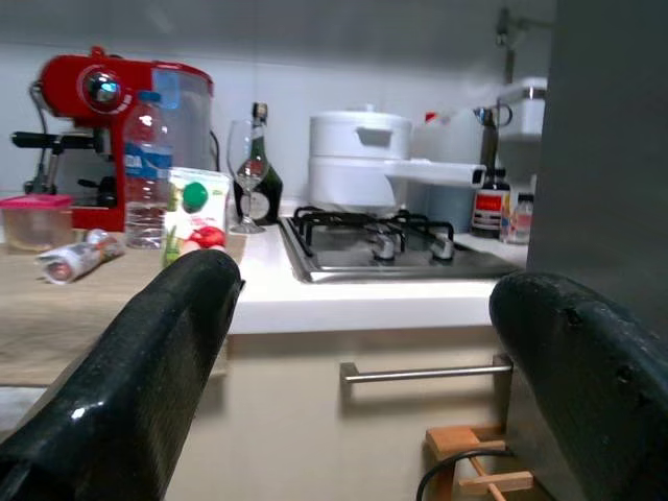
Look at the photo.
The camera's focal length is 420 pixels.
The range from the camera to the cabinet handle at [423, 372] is 43.5 centimetres.
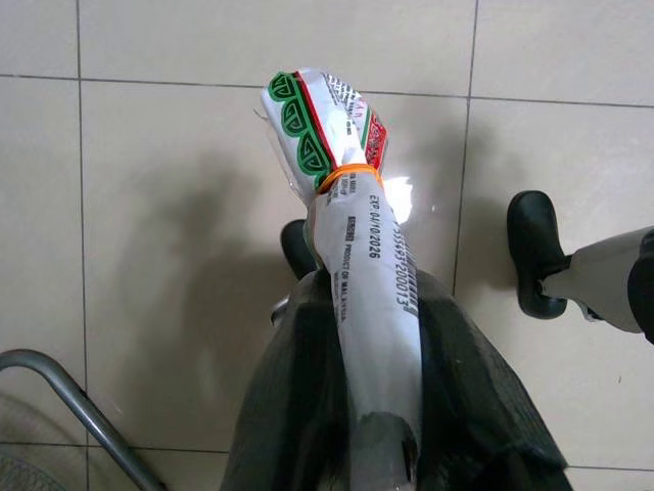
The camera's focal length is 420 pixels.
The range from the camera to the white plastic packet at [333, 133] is 11.7 centimetres.
